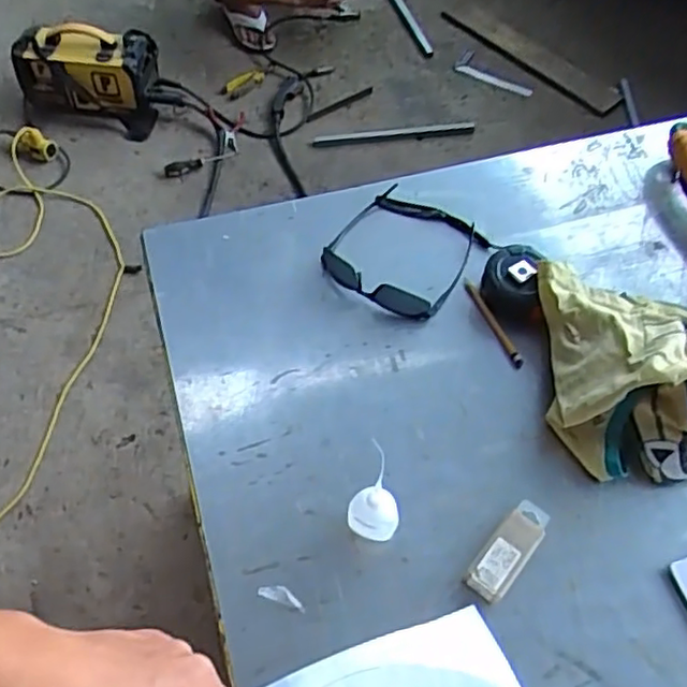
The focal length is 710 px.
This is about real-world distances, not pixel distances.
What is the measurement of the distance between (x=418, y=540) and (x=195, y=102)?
1688 mm

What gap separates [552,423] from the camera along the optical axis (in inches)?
27.69

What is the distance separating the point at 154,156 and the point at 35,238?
1.267 ft

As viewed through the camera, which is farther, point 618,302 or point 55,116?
point 55,116

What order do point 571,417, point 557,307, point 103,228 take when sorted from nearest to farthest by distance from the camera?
1. point 571,417
2. point 557,307
3. point 103,228

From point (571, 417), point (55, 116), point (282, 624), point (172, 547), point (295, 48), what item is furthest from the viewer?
point (295, 48)

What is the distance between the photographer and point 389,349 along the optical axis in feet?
2.468

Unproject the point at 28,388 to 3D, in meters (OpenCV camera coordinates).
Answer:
(-0.692, 0.098, 1.558)

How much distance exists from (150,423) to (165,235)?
79.2 cm

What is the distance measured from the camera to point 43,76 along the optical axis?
1.910 metres

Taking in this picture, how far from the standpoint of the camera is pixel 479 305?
791 millimetres

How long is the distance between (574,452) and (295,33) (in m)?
2.020

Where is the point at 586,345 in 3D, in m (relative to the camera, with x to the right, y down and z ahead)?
(0.246, 0.002, 0.716)

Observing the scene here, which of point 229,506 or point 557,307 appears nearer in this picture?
point 229,506

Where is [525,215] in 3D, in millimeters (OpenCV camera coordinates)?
(222, -156, 865)

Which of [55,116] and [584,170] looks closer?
[584,170]

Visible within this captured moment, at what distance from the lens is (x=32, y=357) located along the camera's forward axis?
1.598 metres

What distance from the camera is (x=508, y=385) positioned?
73.7 cm

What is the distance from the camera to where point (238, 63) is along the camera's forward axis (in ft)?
7.406

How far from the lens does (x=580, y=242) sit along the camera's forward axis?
0.847 m

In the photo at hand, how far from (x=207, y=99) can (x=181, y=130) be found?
0.132 m

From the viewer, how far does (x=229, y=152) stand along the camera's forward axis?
1932 millimetres

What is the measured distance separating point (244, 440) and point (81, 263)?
48.88 inches
